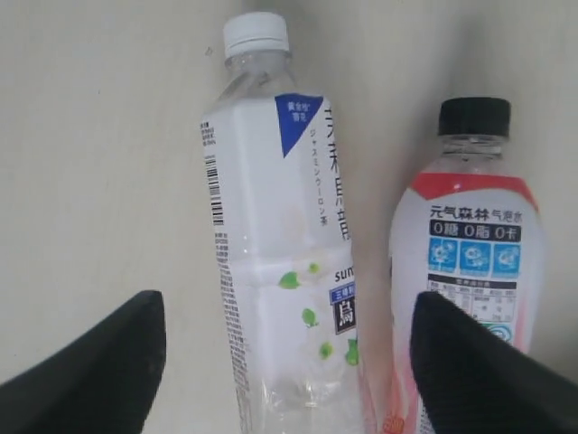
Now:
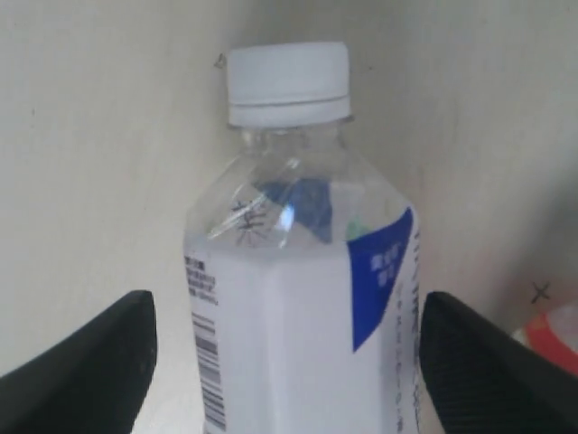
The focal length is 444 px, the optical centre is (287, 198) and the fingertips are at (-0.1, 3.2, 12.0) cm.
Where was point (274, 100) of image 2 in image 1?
[245, 39]
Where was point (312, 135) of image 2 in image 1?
[266, 58]
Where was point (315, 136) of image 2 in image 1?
[268, 59]
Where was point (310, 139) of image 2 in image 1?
[265, 60]
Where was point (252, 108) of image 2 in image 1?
[236, 45]
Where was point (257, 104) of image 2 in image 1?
[238, 42]
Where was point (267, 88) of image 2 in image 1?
[242, 33]
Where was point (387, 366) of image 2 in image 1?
[306, 172]
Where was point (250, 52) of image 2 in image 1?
[232, 21]
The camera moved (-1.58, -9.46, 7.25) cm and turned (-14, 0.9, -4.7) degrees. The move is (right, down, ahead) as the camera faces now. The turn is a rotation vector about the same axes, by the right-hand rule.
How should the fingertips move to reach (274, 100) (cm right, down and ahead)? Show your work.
Same point in image 1: (245, 39)
Lens distortion: small
Without the rotation = (245, 39) rotated by (14, -0.9, 4.7) degrees = (252, -102)
Parallax in y = -102 - 100 = -202 px
Pixels from centre = -102 - 198 = -300 px
Depth = (focal length * move down - pixels from centre * move ahead) / parallax = (444 * (-9.46) - (-300) * 7.25) / (-202) = (-4200.24 - (-2175)) / (-202) = -2025.24 / (-202) = 10.0 cm
Right of the camera = (x - centre x) * depth / focal length = (274 - 287) * 10.0 / 444 = -0.3 cm
Down from the camera = (y - centre y) * depth / focal length = (100 - 198) * 10.0 / 444 = -2.2 cm
From the fingertips = (right, down, depth) - fingertips = (-0.3, -2.2, 10.0) - (-0.1, 3.2, 12.0) = (-0.2, -5.4, -2.0) cm
Would the fingertips close on that exact spot? no
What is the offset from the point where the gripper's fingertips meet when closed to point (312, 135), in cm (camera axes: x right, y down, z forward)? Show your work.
Same point in image 1: (266, 58)
Lens distortion: small
Without the rotation = (266, 58) rotated by (14, -0.9, 4.7) degrees = (274, -76)
Parallax in y = -76 - 135 = -211 px
Pixels from centre = -76 - 198 = -274 px
Depth = (focal length * move down - pixels from centre * move ahead) / parallax = (444 * (-9.46) - (-274) * 7.25) / (-211) = (-4200.24 - (-1986.5)) / (-211) = -2213.74 / (-211) = 10.5 cm
Right of the camera = (x - centre x) * depth / focal length = (312 - 287) * 10.5 / 444 = 0.6 cm
Down from the camera = (y - centre y) * depth / focal length = (135 - 198) * 10.5 / 444 = -1.5 cm
From the fingertips = (right, down, depth) - fingertips = (0.6, -1.5, 10.5) - (-0.1, 3.2, 12.0) = (0.7, -4.7, -1.5) cm
Would the fingertips close on that exact spot? no
